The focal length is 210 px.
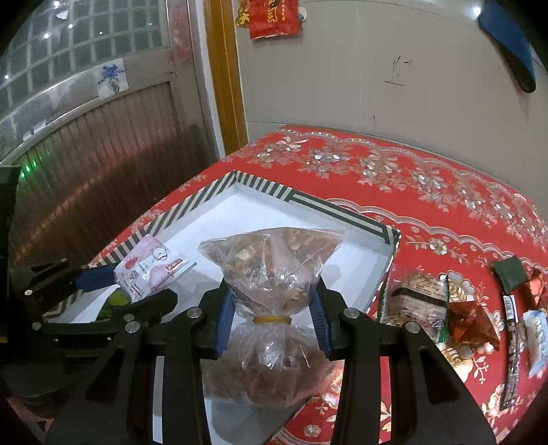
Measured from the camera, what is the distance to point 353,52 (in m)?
0.366

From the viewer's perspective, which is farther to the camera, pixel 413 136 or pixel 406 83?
pixel 413 136

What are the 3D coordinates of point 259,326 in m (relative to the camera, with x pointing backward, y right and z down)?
(-0.096, -0.006, 0.051)

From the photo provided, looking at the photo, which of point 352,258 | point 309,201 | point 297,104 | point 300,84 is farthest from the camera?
point 297,104

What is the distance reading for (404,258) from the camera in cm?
19.1

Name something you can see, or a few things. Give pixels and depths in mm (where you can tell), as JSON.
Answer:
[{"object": "red packet", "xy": [469, 322]}, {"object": "brown packet", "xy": [418, 298], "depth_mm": 132}, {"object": "long stick", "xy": [512, 339]}, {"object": "strawberry packet", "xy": [151, 270], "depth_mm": 131}, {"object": "box", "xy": [343, 212], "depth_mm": 202}, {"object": "red flowered tablecloth", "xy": [394, 171], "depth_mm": 327}]

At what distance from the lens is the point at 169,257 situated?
0.462 feet

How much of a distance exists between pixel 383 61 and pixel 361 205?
411mm

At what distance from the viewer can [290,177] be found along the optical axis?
32.8 centimetres

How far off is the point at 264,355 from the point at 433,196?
34.2cm

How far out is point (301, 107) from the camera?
1.775 feet

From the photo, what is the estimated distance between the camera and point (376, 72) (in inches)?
14.62

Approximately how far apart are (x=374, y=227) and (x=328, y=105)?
0.458 meters

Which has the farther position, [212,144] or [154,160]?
[212,144]

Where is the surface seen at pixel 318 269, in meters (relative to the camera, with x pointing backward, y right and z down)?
(-0.106, 0.025, 0.024)

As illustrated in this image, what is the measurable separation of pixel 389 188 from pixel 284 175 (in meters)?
0.171

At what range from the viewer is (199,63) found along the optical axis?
1.476 feet

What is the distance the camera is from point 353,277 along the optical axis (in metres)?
0.180
